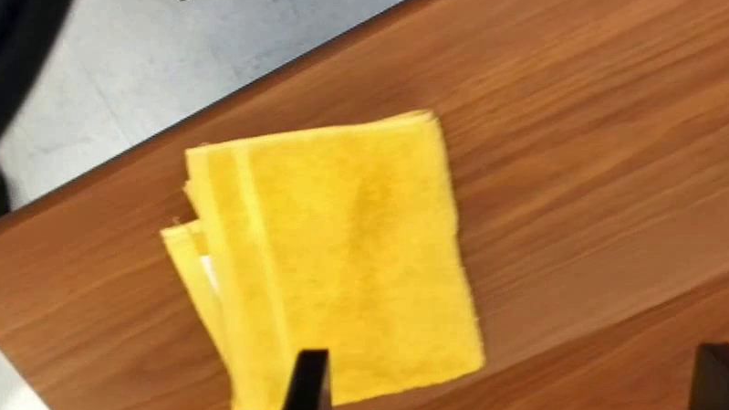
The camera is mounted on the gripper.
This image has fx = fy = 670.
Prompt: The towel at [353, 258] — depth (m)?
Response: Approx. 0.410m.

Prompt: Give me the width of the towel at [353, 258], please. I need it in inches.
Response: Approx. 6.9in.

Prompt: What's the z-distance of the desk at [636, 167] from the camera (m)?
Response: Approx. 0.424m.

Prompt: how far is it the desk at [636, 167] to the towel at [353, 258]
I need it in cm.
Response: Approx. 18.8cm.

